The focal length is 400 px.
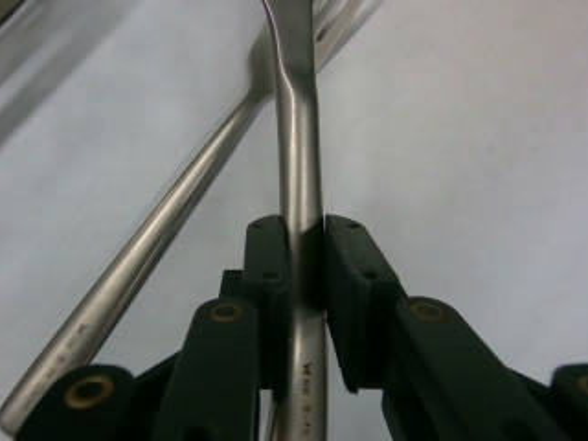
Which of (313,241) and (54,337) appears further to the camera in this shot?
(54,337)

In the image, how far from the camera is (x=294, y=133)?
0.294ft

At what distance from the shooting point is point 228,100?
5.33 inches

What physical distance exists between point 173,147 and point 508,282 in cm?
12.8

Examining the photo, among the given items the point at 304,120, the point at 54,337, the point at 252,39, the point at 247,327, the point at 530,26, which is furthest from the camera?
the point at 530,26

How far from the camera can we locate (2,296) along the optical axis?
0.116 metres

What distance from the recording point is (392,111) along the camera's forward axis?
0.480 feet

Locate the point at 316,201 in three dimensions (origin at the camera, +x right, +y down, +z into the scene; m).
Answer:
(0.005, -0.004, 0.091)

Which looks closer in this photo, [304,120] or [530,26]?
[304,120]

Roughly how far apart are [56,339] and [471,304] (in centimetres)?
13.9

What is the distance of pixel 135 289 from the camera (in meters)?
0.123

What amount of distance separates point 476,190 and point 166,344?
0.121 meters

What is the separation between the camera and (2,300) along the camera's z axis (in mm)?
116

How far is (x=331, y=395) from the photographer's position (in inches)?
4.97

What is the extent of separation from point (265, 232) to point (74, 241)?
0.071m

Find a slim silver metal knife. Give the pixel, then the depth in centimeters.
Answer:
(300, 138), 8.9 centimeters

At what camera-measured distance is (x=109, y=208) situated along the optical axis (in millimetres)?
125

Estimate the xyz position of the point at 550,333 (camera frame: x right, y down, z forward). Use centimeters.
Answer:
(9.3, 4.1, 15.0)
